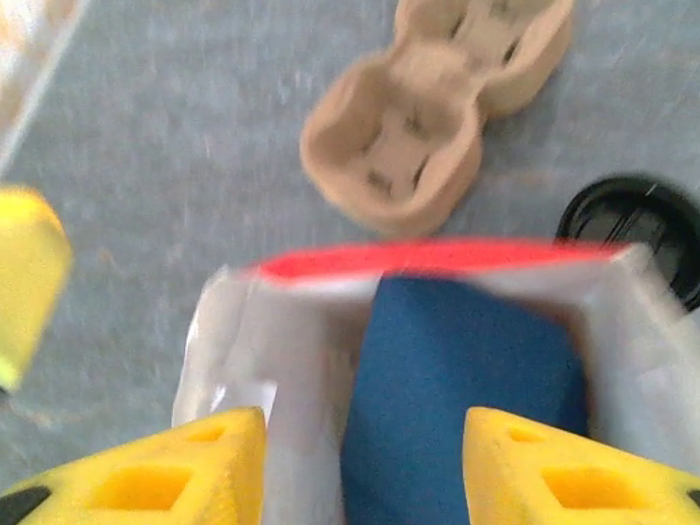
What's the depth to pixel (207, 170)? 479mm
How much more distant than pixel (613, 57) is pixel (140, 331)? 73mm
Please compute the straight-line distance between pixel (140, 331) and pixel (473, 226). 293mm
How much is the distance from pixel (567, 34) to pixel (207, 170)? 313mm
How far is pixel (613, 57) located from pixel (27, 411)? 572mm
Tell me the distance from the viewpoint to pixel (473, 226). 398mm
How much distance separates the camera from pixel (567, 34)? 334mm
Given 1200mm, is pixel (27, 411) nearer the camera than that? yes
